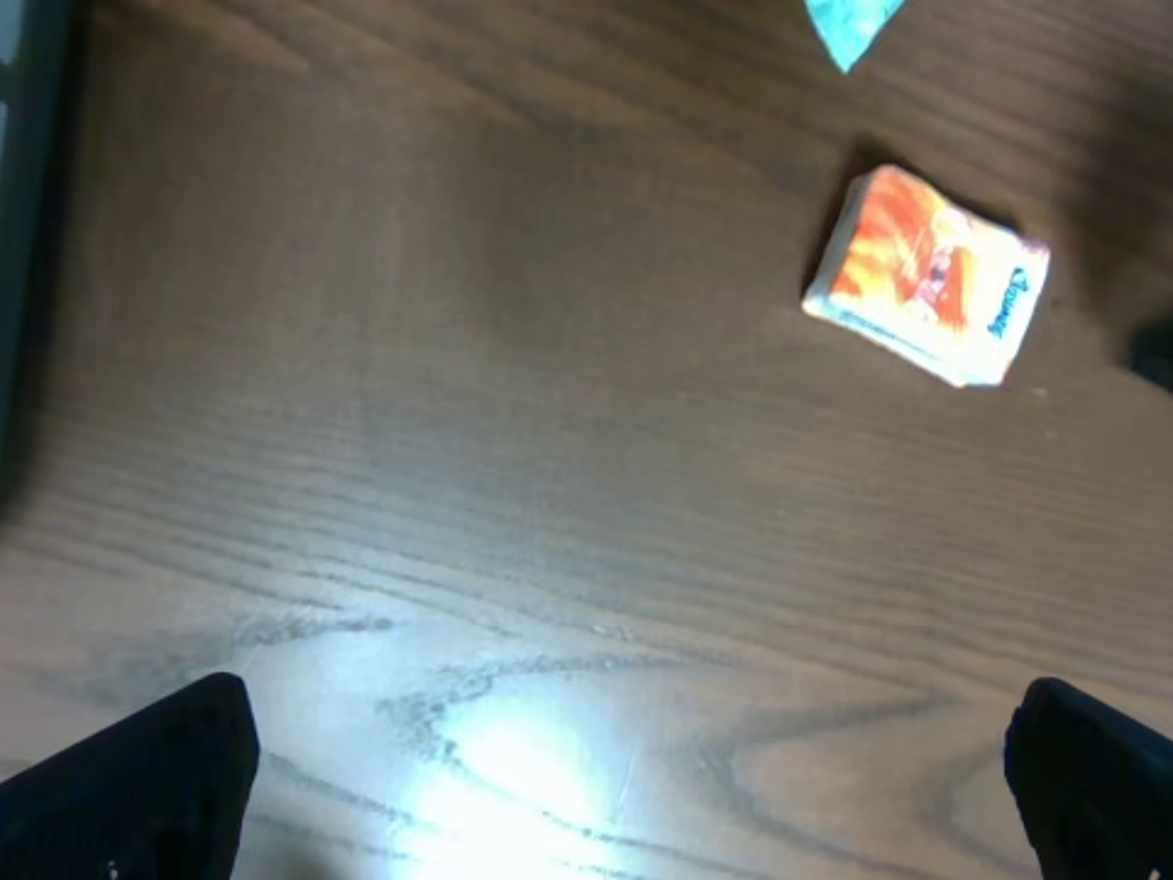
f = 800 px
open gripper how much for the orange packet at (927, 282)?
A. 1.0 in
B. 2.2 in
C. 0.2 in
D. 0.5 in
B. 2.2 in
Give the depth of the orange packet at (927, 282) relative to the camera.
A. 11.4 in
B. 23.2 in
A. 11.4 in
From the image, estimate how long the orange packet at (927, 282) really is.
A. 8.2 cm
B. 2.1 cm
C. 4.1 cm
A. 8.2 cm
